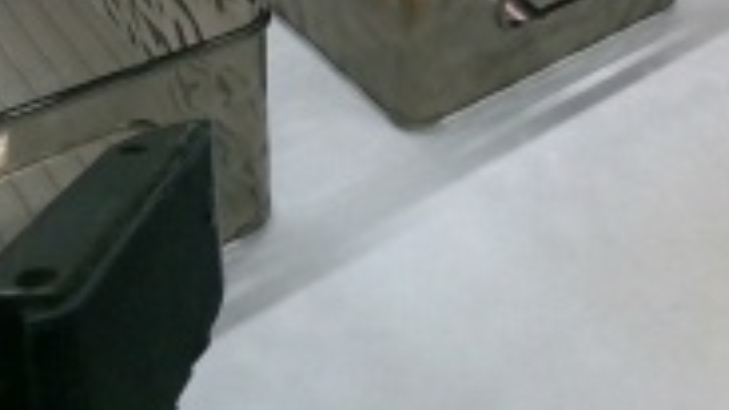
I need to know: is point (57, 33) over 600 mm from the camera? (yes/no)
no
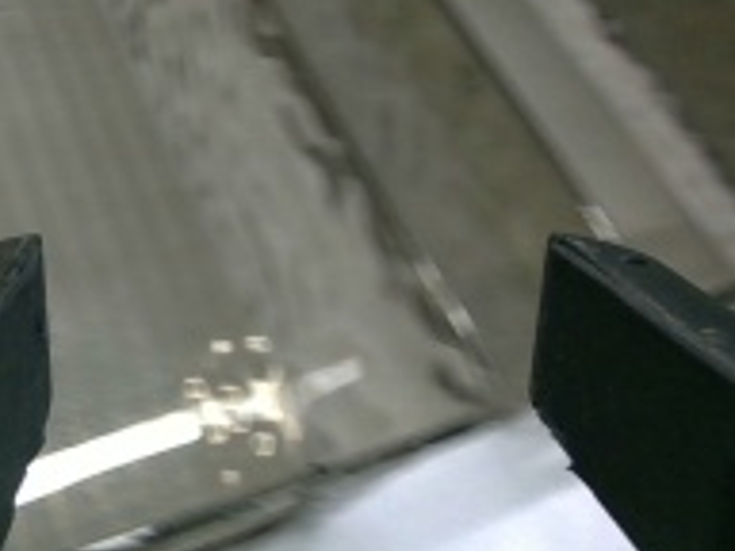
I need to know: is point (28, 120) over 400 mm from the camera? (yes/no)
no
